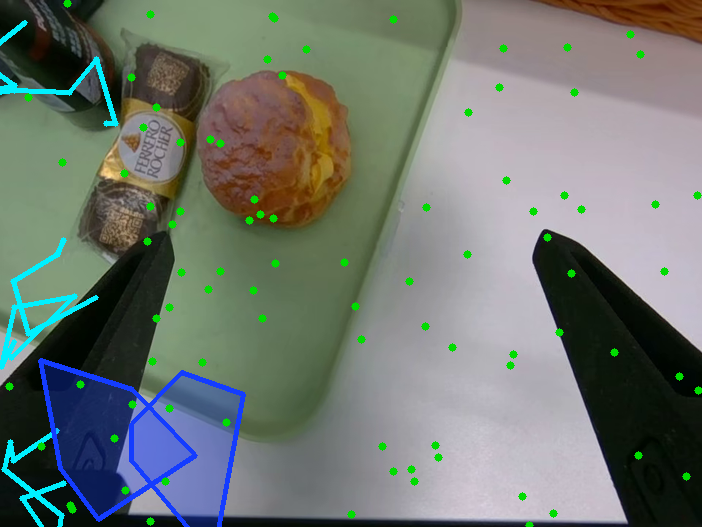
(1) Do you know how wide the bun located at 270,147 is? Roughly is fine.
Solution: 0.07 m
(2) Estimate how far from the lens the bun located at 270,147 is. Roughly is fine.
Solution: 0.21 m
